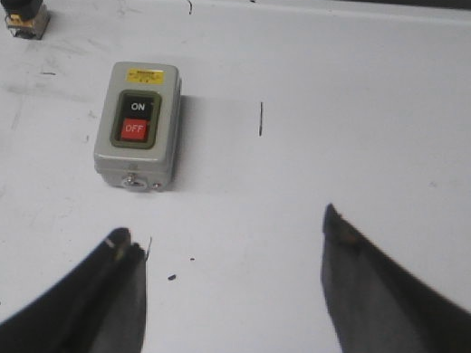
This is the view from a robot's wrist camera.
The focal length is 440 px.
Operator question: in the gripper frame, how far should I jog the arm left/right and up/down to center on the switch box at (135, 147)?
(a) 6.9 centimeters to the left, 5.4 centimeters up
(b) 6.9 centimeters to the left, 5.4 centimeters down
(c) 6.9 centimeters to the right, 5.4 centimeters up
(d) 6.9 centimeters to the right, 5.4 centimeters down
(b)
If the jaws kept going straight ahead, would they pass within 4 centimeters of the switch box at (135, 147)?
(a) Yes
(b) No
(b)
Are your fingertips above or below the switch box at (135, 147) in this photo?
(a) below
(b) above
(a)
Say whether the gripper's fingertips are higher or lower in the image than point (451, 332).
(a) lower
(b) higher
(b)
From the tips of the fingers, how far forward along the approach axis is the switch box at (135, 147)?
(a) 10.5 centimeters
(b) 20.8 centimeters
(b)
